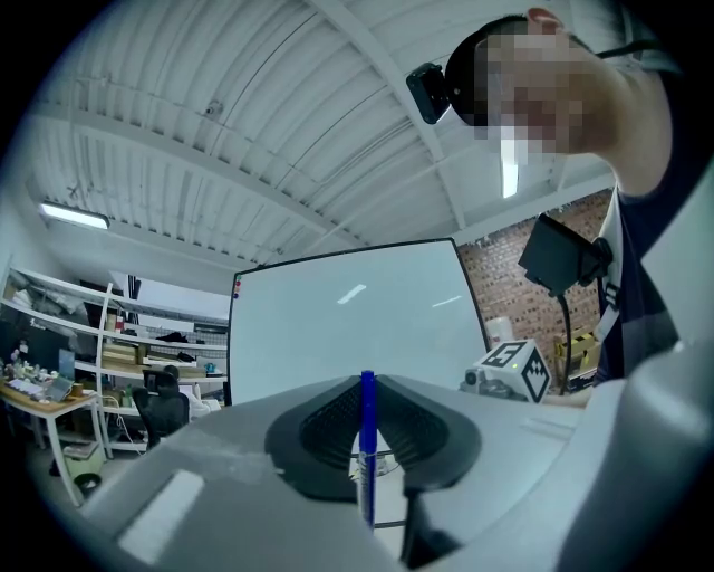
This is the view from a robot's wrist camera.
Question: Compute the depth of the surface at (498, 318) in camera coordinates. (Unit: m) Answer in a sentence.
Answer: The distance from the camera to the surface at (498, 318) is 1.486 metres.

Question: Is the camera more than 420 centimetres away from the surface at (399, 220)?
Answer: no

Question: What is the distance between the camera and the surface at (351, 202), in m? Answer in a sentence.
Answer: The z-distance from the camera to the surface at (351, 202) is 1.846 metres.

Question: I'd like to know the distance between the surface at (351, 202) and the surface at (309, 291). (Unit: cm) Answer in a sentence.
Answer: The 3D distance between the surface at (351, 202) and the surface at (309, 291) comes to 151.8 centimetres.

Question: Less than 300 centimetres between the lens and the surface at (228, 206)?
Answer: yes

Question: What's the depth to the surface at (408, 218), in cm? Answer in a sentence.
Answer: The surface at (408, 218) lies at roughly 219.4 centimetres from the camera.

